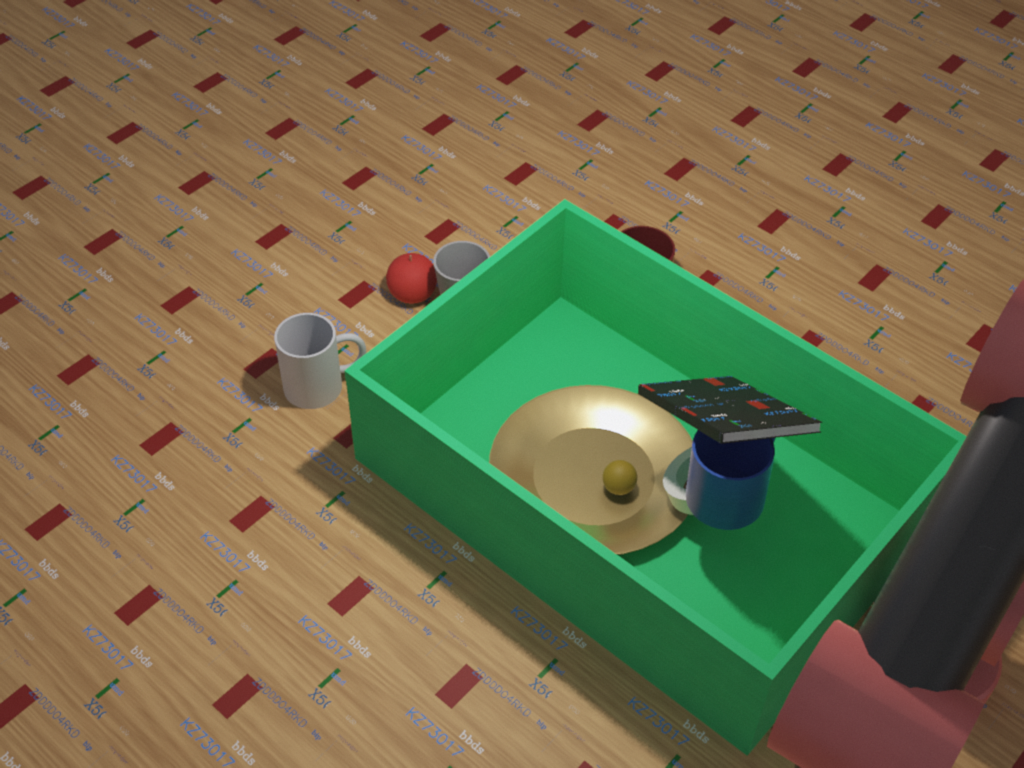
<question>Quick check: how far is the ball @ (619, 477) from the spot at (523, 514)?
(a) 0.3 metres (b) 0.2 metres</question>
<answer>(b)</answer>
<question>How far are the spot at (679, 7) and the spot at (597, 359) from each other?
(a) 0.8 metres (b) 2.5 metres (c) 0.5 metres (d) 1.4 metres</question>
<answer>(a)</answer>
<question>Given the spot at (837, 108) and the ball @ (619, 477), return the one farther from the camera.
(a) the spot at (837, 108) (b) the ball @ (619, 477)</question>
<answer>(a)</answer>
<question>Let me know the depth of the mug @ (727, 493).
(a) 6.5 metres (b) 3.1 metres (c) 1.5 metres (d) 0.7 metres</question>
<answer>(c)</answer>
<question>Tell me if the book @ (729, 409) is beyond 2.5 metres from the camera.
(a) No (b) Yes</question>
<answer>(a)</answer>
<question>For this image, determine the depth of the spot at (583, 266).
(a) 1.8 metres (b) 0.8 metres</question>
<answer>(a)</answer>
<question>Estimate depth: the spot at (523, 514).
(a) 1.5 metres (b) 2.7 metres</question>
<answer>(a)</answer>
